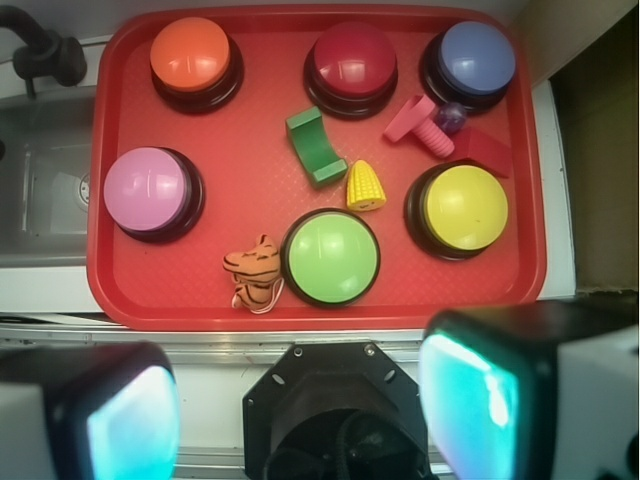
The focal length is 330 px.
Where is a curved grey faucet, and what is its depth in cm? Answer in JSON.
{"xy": [40, 51], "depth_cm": 28.9}
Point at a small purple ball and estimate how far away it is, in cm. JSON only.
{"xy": [452, 119], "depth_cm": 28.3}
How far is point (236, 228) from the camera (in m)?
0.304
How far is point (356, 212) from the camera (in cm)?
30.0
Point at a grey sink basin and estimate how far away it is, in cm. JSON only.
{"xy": [45, 200], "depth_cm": 31.5}
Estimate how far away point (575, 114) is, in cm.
30.4
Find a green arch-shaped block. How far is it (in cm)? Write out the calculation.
Pixel: (317, 147)
Endpoints: (298, 156), (328, 141)
Size in the image = √((328 - 298)² + (156 - 141)²) = 34 px
True size ≈ 3.0 cm
Depth = focal length × true size / size in the image = 330 × 3.0 / 34 = 29.1 cm
